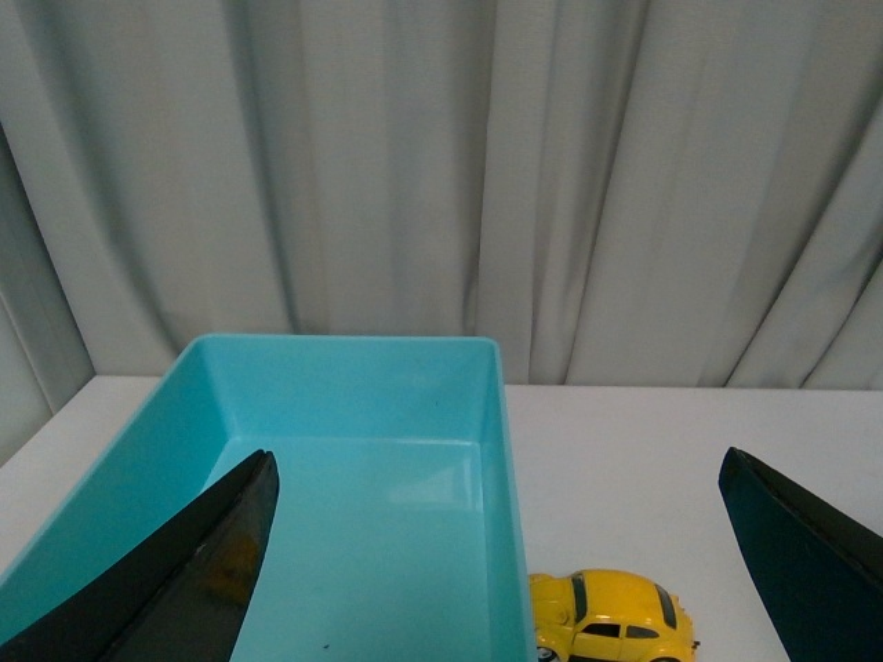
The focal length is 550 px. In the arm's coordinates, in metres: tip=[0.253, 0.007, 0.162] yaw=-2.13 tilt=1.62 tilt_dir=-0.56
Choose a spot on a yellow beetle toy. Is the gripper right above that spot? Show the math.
Yellow beetle toy: at (614, 622)
Going straight down, the gripper lands: below the picture
Gap right in the picture ≈ 0.090 m
Gap up in the picture ≈ 0.113 m
Picture right, in the arm's axes = (cos(yaw), sin(yaw)) = (cos(-2.13), sin(-2.13)) = (-0.531, -0.848)
Picture up, in the arm's axes = (-sin(yaw), cos(yaw)) = (0.848, -0.531)
Move = gap right * picture right + gap up * picture up = 0.090 * (-0.531, -0.848) + 0.113 * (0.848, -0.531) = (0.048, -0.136) m
Target = tip + move = (0.253, 0.007) + (0.048, -0.136) = (0.301, -0.129) m
Distance to move = sqrt(0.048^2 + (-0.136)^2) = 0.144 m
Lined up (within 0.02 m)? 0.144 >= 0.02, so no
